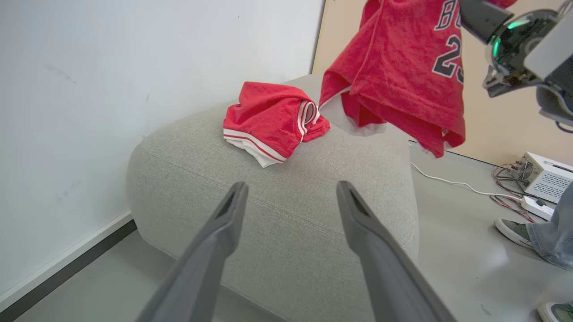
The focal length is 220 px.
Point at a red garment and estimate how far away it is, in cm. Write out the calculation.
Position in the image: (392, 82)
Opposite edges: (323, 78), (463, 78)
Span in the image = 463 − 323 = 140 px
Actual span ≈ 12.0 cm
Distance from the camera = focal length × actual span / span in the image = 220 × 12.0 / 140 = 18.9 cm
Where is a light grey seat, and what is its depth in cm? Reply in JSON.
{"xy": [293, 269], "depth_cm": 31.9}
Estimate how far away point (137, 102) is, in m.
0.499
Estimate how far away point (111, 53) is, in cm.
41.5
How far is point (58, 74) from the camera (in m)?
0.351
